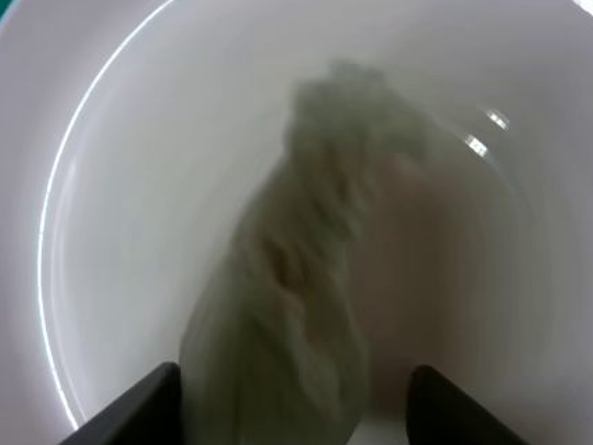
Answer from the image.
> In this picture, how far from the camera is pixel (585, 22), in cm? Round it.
8 cm
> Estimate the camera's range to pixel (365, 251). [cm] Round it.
10 cm
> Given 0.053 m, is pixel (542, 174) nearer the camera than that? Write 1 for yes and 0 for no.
0
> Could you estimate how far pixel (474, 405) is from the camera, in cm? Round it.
7 cm
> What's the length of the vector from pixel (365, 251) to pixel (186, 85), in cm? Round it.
6 cm
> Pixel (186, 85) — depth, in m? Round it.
0.10 m
